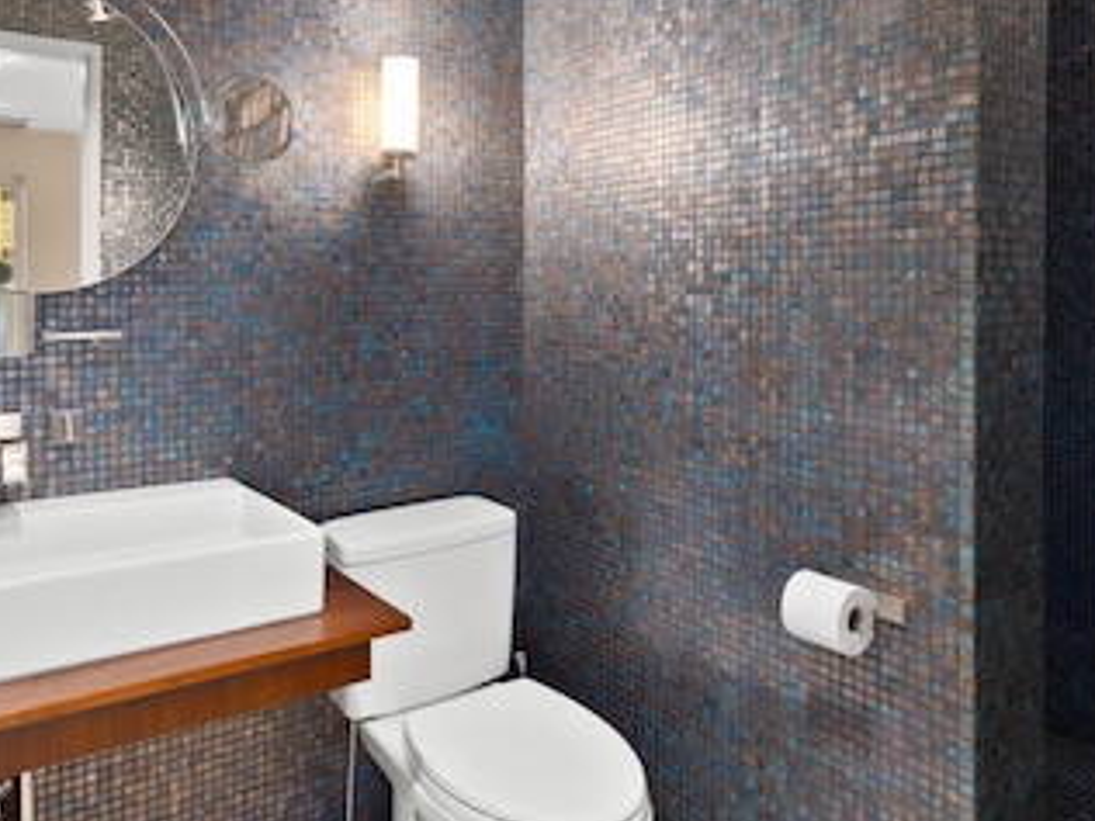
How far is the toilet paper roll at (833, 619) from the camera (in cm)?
152.3
